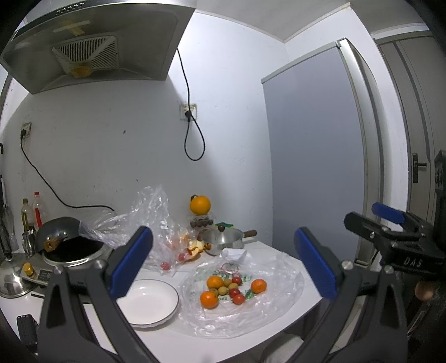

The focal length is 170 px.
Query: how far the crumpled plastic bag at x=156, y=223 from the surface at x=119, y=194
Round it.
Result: 0.33 meters
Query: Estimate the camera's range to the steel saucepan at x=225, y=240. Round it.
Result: 0.62 meters
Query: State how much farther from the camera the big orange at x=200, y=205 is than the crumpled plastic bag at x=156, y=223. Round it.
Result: 0.22 meters
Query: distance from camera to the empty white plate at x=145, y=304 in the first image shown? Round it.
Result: 0.31 meters
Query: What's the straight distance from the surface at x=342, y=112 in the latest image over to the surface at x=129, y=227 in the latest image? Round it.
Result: 0.81 meters
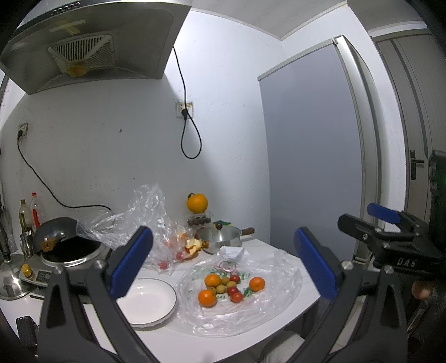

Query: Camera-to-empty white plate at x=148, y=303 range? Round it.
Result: 0.31 meters
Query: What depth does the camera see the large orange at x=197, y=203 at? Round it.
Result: 0.75 meters
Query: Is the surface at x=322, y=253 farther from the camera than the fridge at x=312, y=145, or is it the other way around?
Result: the fridge at x=312, y=145
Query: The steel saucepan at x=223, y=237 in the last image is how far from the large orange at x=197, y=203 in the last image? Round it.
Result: 0.20 meters
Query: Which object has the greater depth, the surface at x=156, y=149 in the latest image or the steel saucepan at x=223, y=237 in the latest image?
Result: the surface at x=156, y=149 in the latest image
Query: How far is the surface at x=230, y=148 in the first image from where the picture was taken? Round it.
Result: 0.96 meters
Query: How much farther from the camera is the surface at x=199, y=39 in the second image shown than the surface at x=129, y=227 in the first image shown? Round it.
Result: 0.40 meters
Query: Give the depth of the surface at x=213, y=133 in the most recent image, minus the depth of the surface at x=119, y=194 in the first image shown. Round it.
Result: 0.21 meters
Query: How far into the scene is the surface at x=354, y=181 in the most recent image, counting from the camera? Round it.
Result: 0.45 meters
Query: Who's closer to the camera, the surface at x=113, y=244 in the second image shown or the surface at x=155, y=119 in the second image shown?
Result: the surface at x=113, y=244 in the second image shown
